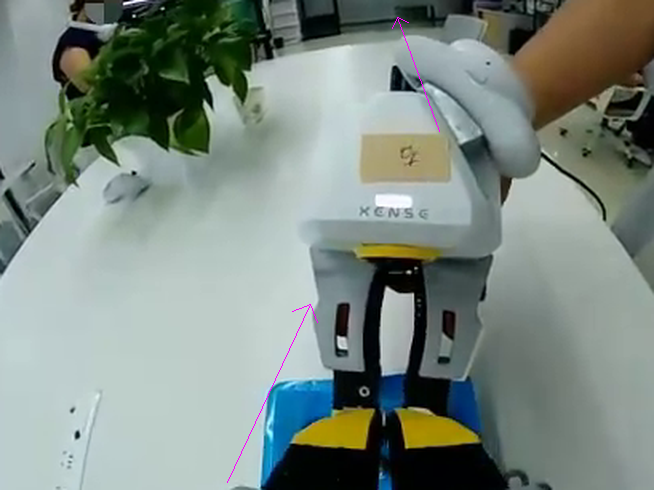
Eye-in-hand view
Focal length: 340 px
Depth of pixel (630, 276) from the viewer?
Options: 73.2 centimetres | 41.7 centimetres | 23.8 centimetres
23.8 centimetres
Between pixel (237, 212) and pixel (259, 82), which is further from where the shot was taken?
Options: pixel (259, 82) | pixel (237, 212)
pixel (259, 82)
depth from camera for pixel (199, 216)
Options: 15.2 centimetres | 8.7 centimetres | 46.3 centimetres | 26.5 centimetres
46.3 centimetres
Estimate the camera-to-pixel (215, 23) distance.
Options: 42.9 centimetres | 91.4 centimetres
42.9 centimetres
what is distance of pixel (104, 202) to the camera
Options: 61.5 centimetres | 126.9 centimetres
61.5 centimetres
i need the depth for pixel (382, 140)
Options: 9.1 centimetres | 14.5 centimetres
9.1 centimetres
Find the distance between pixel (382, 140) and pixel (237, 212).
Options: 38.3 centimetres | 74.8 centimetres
38.3 centimetres
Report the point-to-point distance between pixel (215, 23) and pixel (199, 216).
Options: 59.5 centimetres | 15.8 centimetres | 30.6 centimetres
30.6 centimetres
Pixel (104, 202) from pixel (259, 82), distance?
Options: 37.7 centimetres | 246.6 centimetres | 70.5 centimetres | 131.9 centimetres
70.5 centimetres
